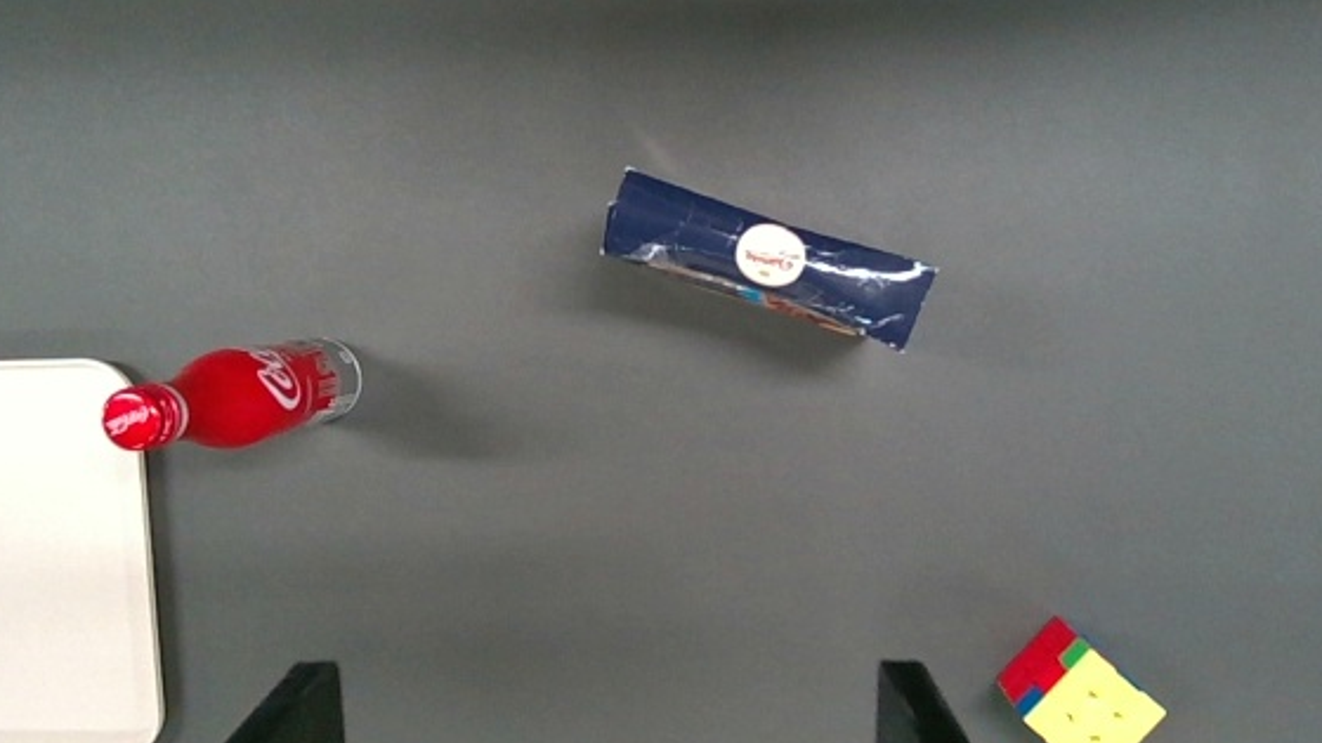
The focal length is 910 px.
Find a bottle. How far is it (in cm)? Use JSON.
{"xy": [234, 399], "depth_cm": 44.7}
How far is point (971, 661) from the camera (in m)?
0.563
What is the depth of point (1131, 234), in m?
0.538
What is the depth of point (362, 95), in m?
0.561
